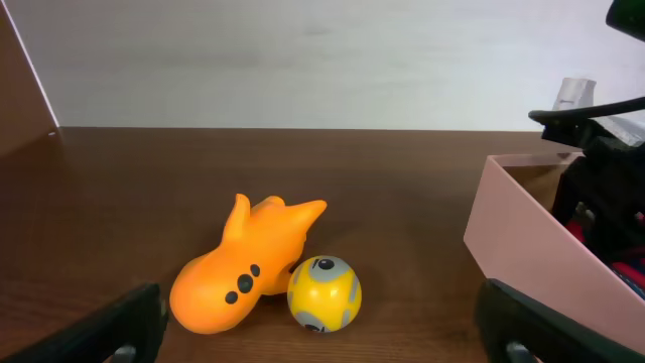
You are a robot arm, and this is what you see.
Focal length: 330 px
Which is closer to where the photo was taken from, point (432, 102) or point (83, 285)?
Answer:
Looking at point (432, 102) and point (83, 285), what sits nearer the lens is point (83, 285).
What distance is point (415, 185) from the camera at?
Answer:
Point (415, 185) appears at a camera distance of 45.0 cm.
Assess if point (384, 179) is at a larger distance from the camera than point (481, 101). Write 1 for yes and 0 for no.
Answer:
0
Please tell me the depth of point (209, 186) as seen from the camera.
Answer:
From the viewpoint of this photo, point (209, 186) is 44.9 cm away.
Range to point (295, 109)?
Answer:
Point (295, 109) has a depth from the camera of 60.3 cm.
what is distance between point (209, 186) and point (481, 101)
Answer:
Point (481, 101) lies at a distance from point (209, 186) of about 48.2 cm.
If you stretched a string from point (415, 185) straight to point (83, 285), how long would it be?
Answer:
The actual distance between point (415, 185) and point (83, 285) is close to 39.2 cm.
